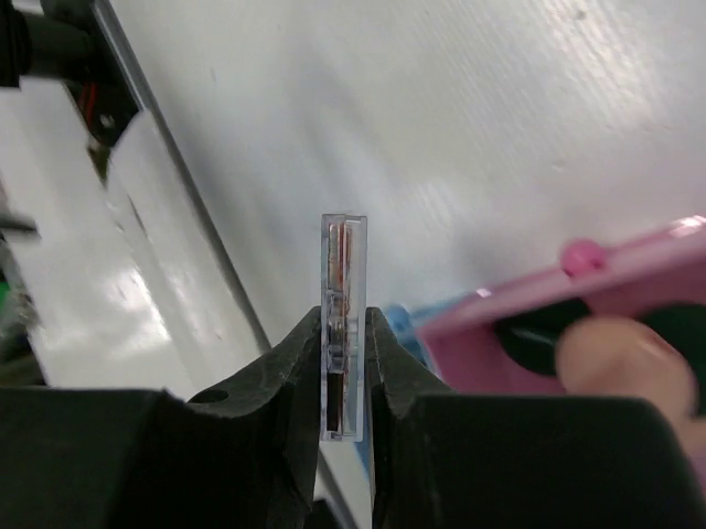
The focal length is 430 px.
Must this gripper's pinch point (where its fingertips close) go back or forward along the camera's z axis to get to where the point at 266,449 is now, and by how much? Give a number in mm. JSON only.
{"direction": "back", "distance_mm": 91}

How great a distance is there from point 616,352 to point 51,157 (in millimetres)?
674

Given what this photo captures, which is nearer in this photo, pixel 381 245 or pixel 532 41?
pixel 532 41

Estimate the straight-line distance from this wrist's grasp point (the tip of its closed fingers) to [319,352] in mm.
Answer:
36

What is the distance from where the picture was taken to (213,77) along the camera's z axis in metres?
0.361

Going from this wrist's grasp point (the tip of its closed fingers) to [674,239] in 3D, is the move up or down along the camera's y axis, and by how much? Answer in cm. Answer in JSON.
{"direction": "up", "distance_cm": 2.9}

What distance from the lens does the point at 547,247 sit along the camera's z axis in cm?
23.7

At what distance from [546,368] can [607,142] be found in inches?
4.83

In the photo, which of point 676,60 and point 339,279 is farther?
point 676,60

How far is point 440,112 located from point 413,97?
21 millimetres

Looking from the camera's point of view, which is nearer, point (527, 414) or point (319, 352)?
point (527, 414)

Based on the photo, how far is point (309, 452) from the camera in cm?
10.0

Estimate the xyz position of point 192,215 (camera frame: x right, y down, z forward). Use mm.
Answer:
(-161, -44, 409)

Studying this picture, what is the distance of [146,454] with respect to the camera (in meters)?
0.033

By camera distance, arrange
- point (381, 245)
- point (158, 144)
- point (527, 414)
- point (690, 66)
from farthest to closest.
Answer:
1. point (158, 144)
2. point (381, 245)
3. point (690, 66)
4. point (527, 414)

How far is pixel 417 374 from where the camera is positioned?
0.087 m

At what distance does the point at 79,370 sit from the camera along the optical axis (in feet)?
2.195

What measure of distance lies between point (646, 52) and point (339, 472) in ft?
1.187

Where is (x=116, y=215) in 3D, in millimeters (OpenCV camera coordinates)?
(-286, -54, 500)

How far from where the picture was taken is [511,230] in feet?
0.808

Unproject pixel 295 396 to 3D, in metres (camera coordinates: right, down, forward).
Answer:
(-0.012, 0.025, 0.079)

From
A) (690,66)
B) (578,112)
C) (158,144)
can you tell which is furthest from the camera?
(158,144)

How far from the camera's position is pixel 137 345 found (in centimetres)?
53.6

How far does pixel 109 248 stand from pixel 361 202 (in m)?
0.384

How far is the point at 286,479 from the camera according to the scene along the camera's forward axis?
0.235ft

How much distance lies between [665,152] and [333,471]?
1.108 feet

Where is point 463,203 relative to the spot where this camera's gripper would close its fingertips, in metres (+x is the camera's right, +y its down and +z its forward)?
(0.066, -0.054, 0.110)
